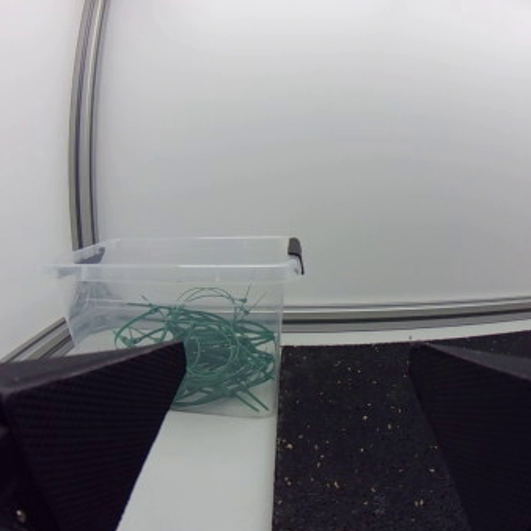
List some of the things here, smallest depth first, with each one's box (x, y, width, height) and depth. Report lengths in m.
1. clear plastic bin: [49, 237, 254, 179], 0.318 m
2. green cable: [113, 287, 163, 125], 0.342 m

